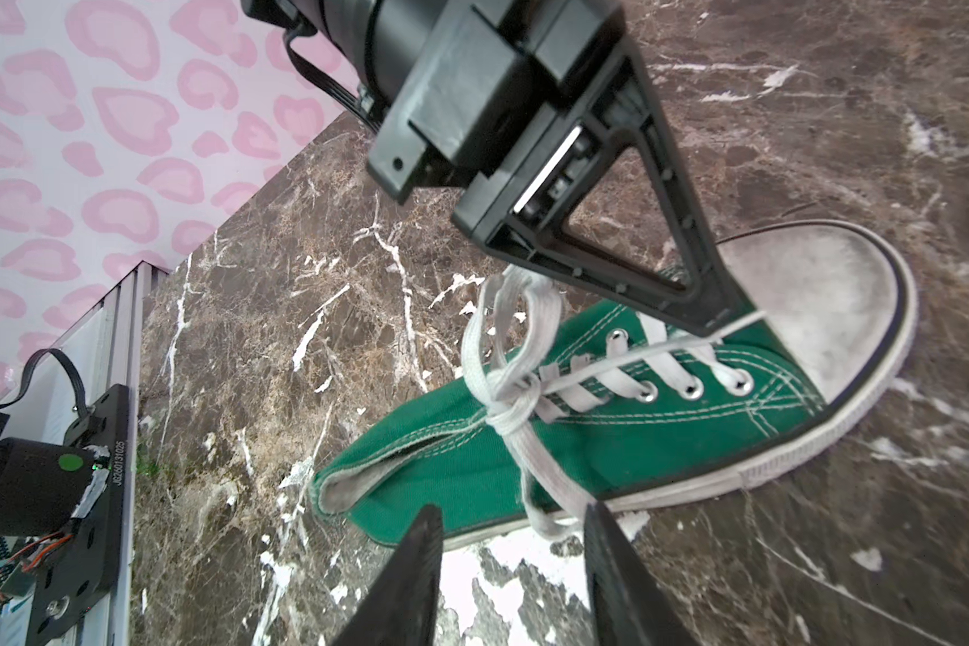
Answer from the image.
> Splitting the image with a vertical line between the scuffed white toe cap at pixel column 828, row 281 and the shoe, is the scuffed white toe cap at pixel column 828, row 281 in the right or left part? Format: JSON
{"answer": "right"}
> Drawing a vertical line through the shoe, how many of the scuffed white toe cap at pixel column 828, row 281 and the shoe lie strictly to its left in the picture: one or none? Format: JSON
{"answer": "none"}
